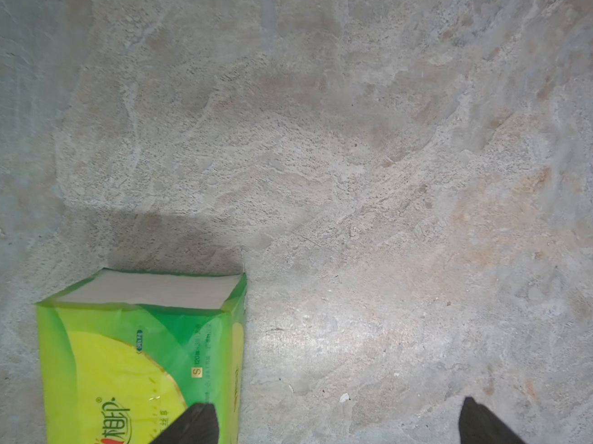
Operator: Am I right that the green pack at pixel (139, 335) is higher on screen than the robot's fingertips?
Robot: Yes.
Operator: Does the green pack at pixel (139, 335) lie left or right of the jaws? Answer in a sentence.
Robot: The green pack at pixel (139, 335) is positioned to the gripper's left.
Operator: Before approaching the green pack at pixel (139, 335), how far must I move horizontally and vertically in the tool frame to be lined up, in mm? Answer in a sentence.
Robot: To center the green pack at pixel (139, 335) on the tool axis, the gripper moves 104 mm to the left and 23 mm down.
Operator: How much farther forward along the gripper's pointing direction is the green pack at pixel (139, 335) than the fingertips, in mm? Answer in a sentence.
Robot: Counting only the direction the gripper points, the green pack at pixel (139, 335) is ahead of the jaw tips by 58 mm.
